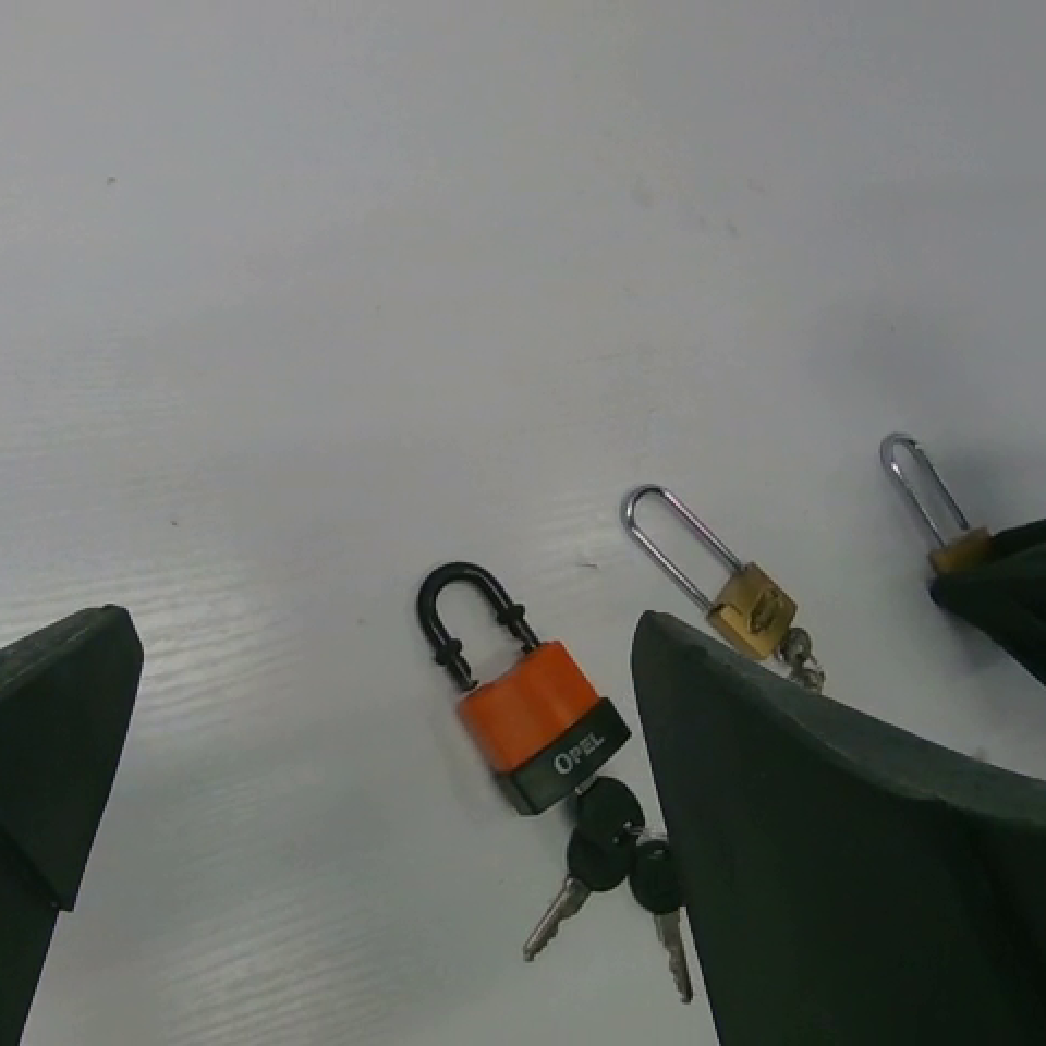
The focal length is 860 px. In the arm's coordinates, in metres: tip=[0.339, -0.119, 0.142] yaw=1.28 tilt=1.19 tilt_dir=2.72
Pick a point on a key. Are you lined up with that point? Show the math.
Key: at (652, 872)
Spot straight below the gripper: (265, 690)
Error right in the image ≈ 0.137 m
Error up in the image ≈ -0.058 m
Image right, in the arm's axes = (cos(yaw), sin(yaw)) = (cos(1.28), sin(1.28)) = (0.287, 0.958)
Image up, in the arm's axes = (-sin(yaw), cos(yaw)) = (-0.958, 0.287)
Move = error right × image right + error up × image up = 0.137 × (0.287, 0.958) + (-0.058) × (-0.958, 0.287) = (0.095, 0.115) m
Target = tip + move = (0.339, -0.119) + (0.095, 0.115) = (0.434, -0.004) m
Length of the move = √(0.095² + 0.115²) = 0.149 m
Lined up (within 0.02 m)? 0.149 ≥ 0.02, so no
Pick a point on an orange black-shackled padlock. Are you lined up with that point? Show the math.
Orange black-shackled padlock: at (537, 720)
Spot straight below the gripper: (265, 690)
Error right in the image ≈ 0.086 m
Error up in the image ≈ -0.008 m
Image right, in the arm's axes = (cos(yaw), sin(yaw)) = (cos(1.28), sin(1.28)) = (0.287, 0.958)
Image up, in the arm's axes = (-sin(yaw), cos(yaw)) = (-0.958, 0.287)
Move = error right × image right + error up × image up = 0.086 × (0.287, 0.958) + (-0.008) × (-0.958, 0.287) = (0.032, 0.080) m
Target = tip + move = (0.339, -0.119) + (0.032, 0.080) = (0.371, -0.039) m
Length of the move = √(0.032² + 0.080²) = 0.086 m
Lined up (within 0.02 m)? 0.086 ≥ 0.02, so no
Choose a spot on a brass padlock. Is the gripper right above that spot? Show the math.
Brass padlock: at (968, 550)
Spot straight below the gripper: (265, 690)
Error right in the image ≈ 0.301 m
Error up in the image ≈ 0.070 m
Image right, in the arm's axes = (cos(yaw), sin(yaw)) = (cos(1.28), sin(1.28)) = (0.287, 0.958)
Image up, in the arm's axes = (-sin(yaw), cos(yaw)) = (-0.958, 0.287)
Move = error right × image right + error up × image up = 0.301 × (0.287, 0.958) + 0.070 × (-0.958, 0.287) = (0.019, 0.308) m
Target = tip + move = (0.339, -0.119) + (0.019, 0.308) = (0.358, 0.189) m
Length of the move = √(0.019² + 0.308²) = 0.309 m
Lined up (within 0.02 m)? 0.309 ≥ 0.02, so no
